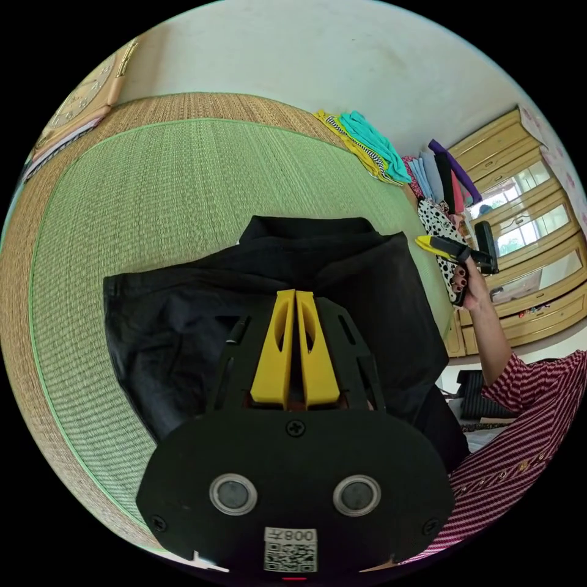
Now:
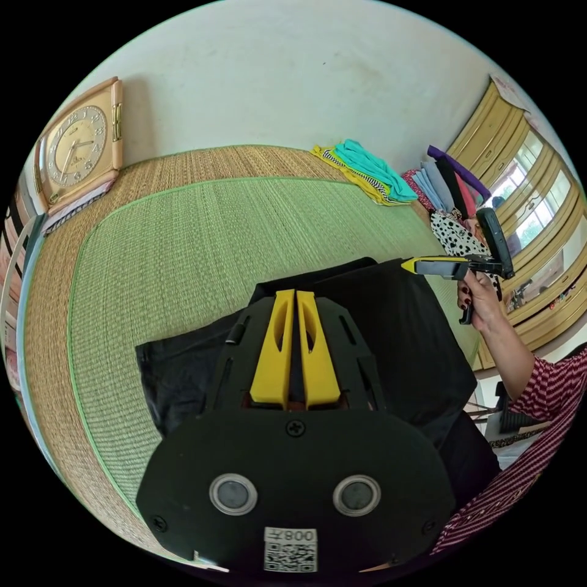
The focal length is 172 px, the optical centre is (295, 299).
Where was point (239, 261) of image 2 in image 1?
[232, 194]
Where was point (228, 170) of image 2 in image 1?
[229, 113]
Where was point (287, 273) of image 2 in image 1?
[282, 214]
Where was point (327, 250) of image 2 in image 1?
[323, 203]
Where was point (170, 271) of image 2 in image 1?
[151, 197]
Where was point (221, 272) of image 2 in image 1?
[211, 202]
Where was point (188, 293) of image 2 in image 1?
[169, 221]
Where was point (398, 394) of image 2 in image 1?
[382, 355]
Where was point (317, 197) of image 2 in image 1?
[317, 154]
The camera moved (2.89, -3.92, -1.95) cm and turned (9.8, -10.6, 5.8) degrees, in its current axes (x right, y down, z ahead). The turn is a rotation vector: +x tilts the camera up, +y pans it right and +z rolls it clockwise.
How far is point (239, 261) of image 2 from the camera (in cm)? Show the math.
Match in image 1: (232, 194)
Lens distortion: too large to triangulate
Depth ≈ 25.5 cm
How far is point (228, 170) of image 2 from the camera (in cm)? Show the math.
Match in image 1: (229, 113)
Lens distortion: too large to triangulate
Depth ≈ 35.4 cm
